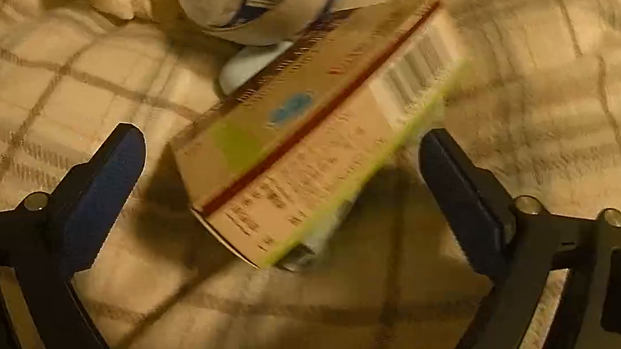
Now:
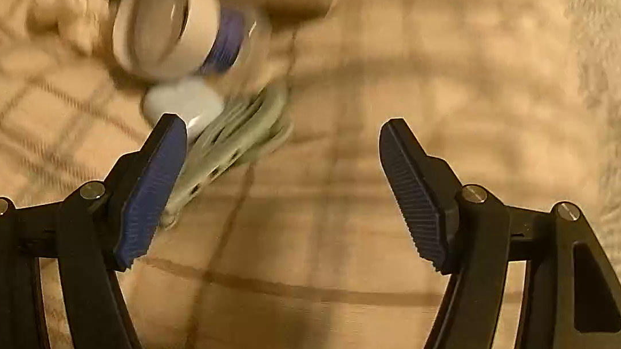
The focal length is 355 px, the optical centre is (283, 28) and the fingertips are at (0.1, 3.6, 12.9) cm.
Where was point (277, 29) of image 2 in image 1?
out of view
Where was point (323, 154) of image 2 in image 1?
[493, 113]
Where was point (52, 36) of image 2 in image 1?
[78, 3]
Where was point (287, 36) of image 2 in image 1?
out of view
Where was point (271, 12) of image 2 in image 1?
out of view
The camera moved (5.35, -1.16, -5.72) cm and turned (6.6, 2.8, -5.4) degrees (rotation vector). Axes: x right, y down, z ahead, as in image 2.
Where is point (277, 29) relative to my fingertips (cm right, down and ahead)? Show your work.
In image 1: out of view, so can't triangulate
Depth ≈ 30.2 cm
Right of the camera = (x - centre x) * depth / focal length = (277 - 283) * 30.2 / 355 = -0.5 cm
Down from the camera = (y - centre y) * depth / focal length = (29 - 28) * 30.2 / 355 = 0.1 cm
Offset = (right, down, depth) - fingertips = (-0.5, 0.1, 30.2) - (0.1, 3.6, 12.9) = (-0.6, -3.5, 17.3) cm
Would the fingertips close on that exact spot? no
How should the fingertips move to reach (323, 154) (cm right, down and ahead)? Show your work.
In image 1: (493, 113)
Lens distortion: too large to triangulate
Depth ≈ 18.2 cm
Right of the camera ≈ 2.1 cm
Down from the camera ≈ 6.8 cm
Offset = (right, down, depth) - fingertips = (2.1, 6.8, 18.2) - (0.1, 3.6, 12.9) = (2.0, 3.2, 5.3) cm
Would the fingertips close on that exact spot? no
